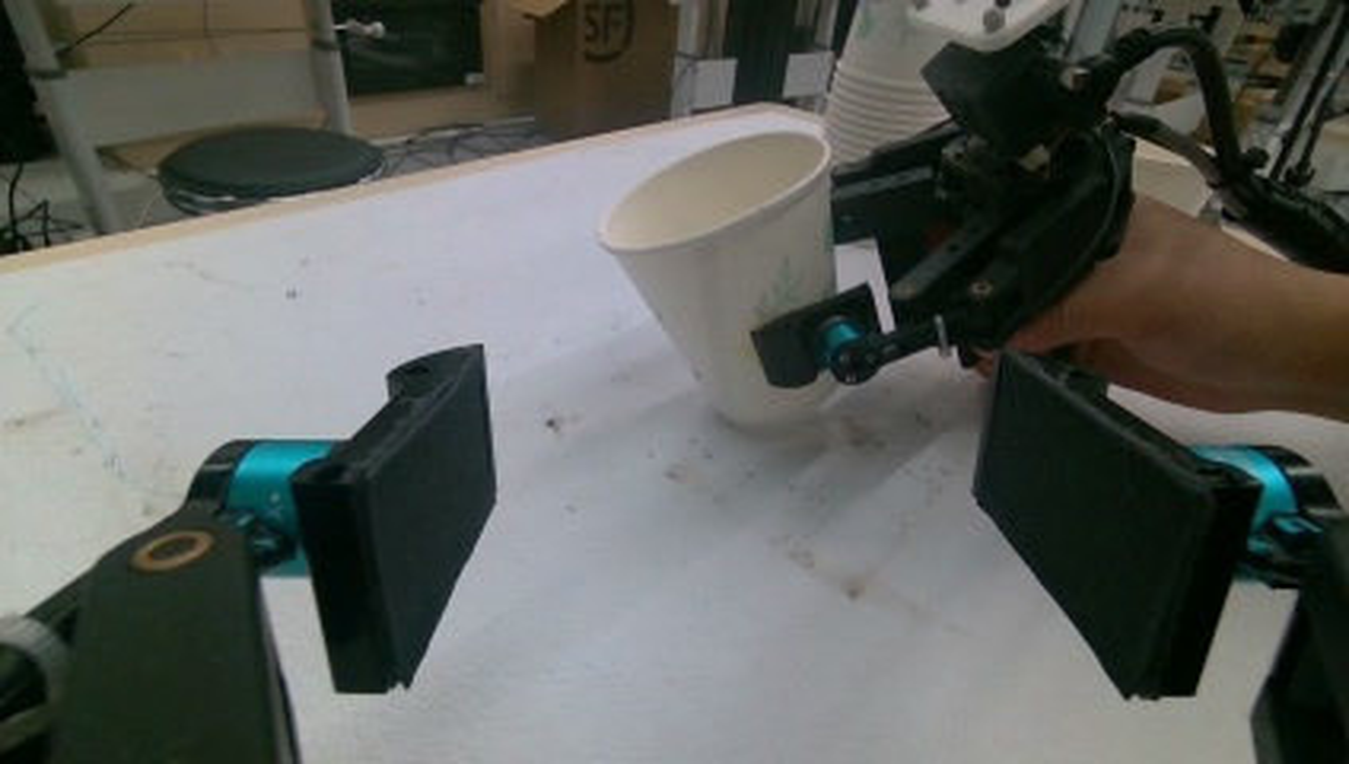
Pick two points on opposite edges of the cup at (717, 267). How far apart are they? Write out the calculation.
Physical size: about 10.1 cm
Edge pixels: (712, 144), (724, 414)
Size in the image = sqrt((724 - 712)^2 + (414 - 144)^2) = 270 px
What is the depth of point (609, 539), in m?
0.212
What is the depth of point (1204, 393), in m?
0.250
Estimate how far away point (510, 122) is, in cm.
281.0
